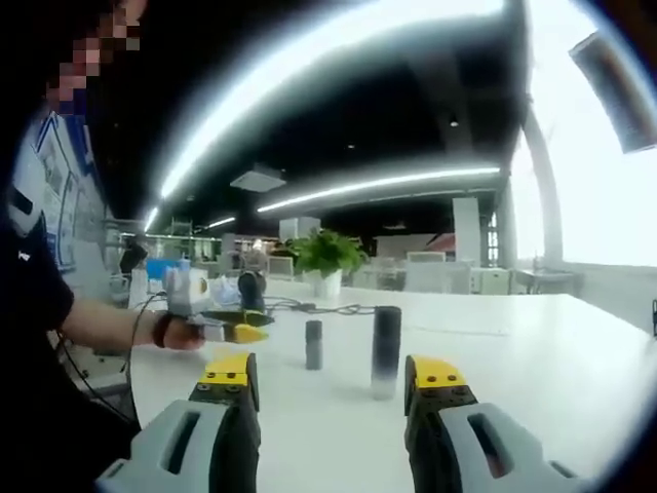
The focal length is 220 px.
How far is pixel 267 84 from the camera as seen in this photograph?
5.181 feet

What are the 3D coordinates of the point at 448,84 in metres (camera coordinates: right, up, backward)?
(1.141, 1.750, -1.524)

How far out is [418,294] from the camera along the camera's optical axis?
932mm

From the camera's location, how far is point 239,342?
0.873 ft

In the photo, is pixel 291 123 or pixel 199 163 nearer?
pixel 291 123

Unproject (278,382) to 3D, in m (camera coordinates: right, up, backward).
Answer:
(-0.089, -0.194, -0.275)

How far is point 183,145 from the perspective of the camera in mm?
2318

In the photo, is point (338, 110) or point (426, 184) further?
point (426, 184)

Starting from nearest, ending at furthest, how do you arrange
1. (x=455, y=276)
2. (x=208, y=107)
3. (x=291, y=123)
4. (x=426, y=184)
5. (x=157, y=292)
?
(x=157, y=292) < (x=455, y=276) < (x=208, y=107) < (x=291, y=123) < (x=426, y=184)

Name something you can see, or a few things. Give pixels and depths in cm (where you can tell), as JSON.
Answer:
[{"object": "cap", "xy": [313, 344], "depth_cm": 31.4}, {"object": "bottle", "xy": [386, 351], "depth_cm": 23.3}, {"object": "worktop", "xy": [513, 359]}, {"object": "leafy plant", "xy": [326, 257], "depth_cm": 94.4}]

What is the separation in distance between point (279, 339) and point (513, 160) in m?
3.946

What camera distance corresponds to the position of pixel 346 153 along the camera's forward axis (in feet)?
10.367

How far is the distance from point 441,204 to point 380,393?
16.948 feet

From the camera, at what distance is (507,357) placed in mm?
267

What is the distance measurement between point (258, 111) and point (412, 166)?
2642 mm

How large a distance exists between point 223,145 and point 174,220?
3268 millimetres

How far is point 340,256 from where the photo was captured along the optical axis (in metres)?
0.952

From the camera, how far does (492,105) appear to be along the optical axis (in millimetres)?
1624
